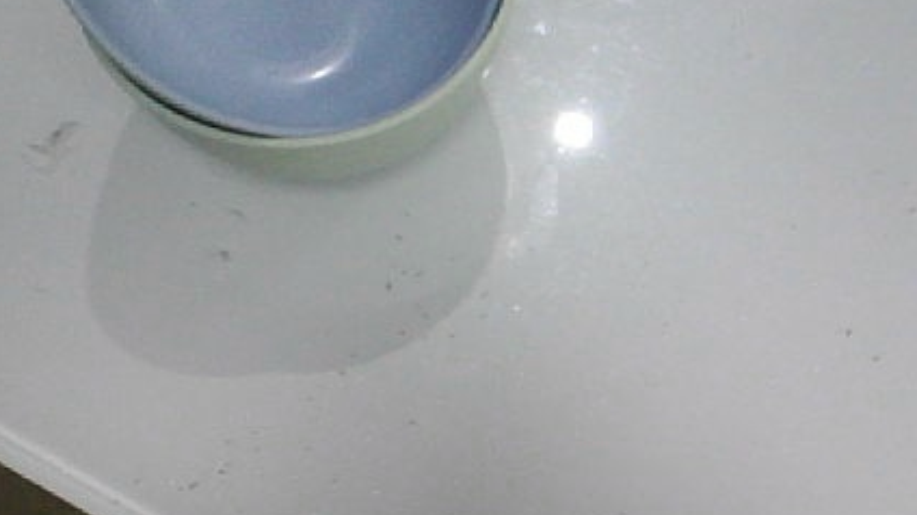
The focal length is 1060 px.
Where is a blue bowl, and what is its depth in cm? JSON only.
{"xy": [269, 29], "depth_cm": 36.6}
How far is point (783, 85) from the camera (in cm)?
38.4
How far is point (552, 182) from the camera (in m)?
0.370
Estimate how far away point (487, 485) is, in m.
0.336
